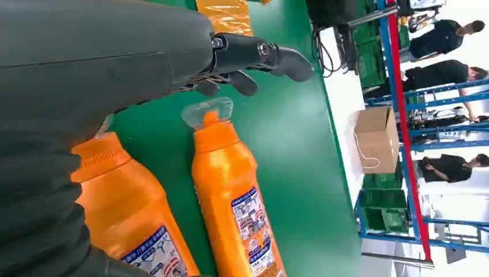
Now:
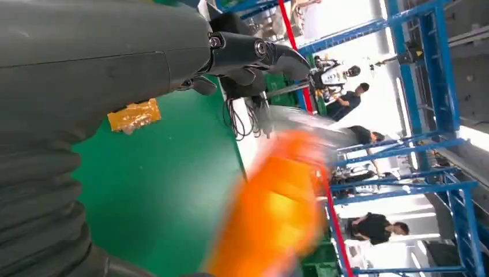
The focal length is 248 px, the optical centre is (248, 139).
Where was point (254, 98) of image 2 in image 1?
[340, 28]
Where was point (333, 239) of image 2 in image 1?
[404, 186]
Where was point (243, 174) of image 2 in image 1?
[329, 114]
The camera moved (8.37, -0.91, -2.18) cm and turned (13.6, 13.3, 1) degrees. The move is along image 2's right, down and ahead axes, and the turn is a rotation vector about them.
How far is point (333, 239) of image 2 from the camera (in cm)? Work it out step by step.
Match in image 1: (404, 186)
Lens distortion: small
Without the rotation = (404, 186) rotated by (-13.6, -13.3, -1) degrees = (342, 240)
Shift in x = 342 - 333 = 9 px, too small to triangulate
Estimated depth: about 243.0 cm
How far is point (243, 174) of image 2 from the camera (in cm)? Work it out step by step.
Match in image 1: (329, 114)
Lens distortion: small
Without the rotation = (329, 114) rotated by (-13.6, -13.3, -1) degrees = (269, 172)
Shift in x = 269 - 243 = 26 px
Pixels from centre = 269 - 248 = 21 px
Depth = (focal length * move right - pixels from centre * move ahead) / shift = (248 * 8.37 - 21 * (-2.18)) / 26 = (2075.76 - (-45.78)) / 26 = 2121.54 / 26 = 81.6 cm
